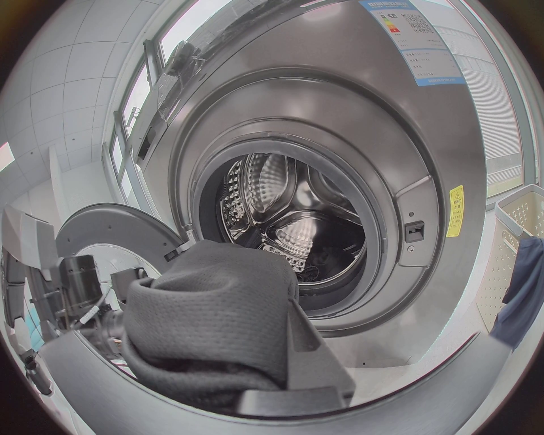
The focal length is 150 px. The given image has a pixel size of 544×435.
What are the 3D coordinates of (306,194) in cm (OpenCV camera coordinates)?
(10.7, -6.9, 44.3)

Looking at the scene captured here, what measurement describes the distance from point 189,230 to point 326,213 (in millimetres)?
385

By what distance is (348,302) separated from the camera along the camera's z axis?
186mm

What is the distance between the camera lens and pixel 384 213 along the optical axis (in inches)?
4.89

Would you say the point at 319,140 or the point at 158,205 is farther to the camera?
the point at 158,205

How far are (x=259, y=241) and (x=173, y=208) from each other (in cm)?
34.8

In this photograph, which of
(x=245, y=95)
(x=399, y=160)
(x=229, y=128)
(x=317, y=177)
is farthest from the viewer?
(x=317, y=177)

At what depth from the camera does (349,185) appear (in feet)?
0.424

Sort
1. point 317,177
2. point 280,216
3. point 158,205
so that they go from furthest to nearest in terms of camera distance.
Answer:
point 280,216 > point 317,177 > point 158,205

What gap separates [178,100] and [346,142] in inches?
9.31

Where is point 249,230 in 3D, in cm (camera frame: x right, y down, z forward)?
(-8.9, 5.0, 56.2)

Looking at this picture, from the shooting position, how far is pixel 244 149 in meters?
0.160

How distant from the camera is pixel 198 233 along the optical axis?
0.273 metres

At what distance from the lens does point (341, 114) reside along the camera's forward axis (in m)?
0.108

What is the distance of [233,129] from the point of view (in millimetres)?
162

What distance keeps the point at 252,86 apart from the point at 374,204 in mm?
176

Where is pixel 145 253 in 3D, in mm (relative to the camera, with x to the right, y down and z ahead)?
(-261, 76, 241)

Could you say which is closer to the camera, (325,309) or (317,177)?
(325,309)

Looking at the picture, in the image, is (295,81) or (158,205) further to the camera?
(158,205)

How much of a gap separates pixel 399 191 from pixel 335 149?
0.238 ft

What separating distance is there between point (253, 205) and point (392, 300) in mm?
507

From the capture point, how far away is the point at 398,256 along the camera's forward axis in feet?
0.429

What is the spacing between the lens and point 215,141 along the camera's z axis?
0.180 metres
